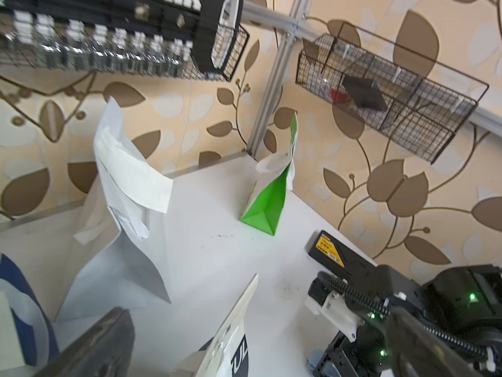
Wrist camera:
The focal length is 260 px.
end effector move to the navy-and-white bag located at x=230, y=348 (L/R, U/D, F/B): Left: 27 millimeters, down: 160 millimeters, forward: 86 millimeters
